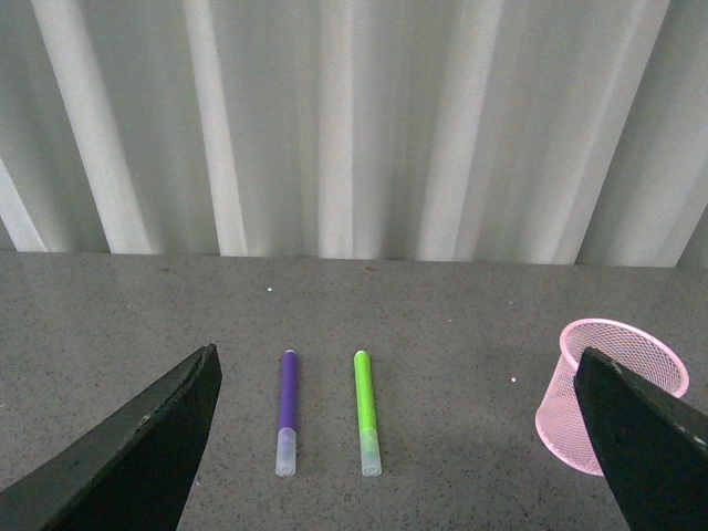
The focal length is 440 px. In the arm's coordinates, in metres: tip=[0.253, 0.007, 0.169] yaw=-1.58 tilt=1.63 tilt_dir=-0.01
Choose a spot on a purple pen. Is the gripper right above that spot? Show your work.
Purple pen: pixel (289, 384)
Where the gripper would land: below the picture
Offset right in the picture: about -0.063 m
Offset up in the picture: about 0.247 m
Picture right, in the arm's axes = (cos(yaw), sin(yaw)) = (cos(-1.58), sin(-1.58)) = (-0.009, -1.000)
Picture up, in the arm's axes = (-sin(yaw), cos(yaw)) = (1.000, -0.009)
Move = offset right * picture right + offset up * picture up = -0.063 * (-0.009, -1.000) + 0.247 * (1.000, -0.009) = (0.248, 0.061) m
Goal = tip + move = (0.253, 0.007) + (0.248, 0.061) = (0.501, 0.068) m
Distance to move = sqrt(0.248^2 + 0.061^2) = 0.255 m
Lined up (within 0.02 m)? 0.255 >= 0.02, so no
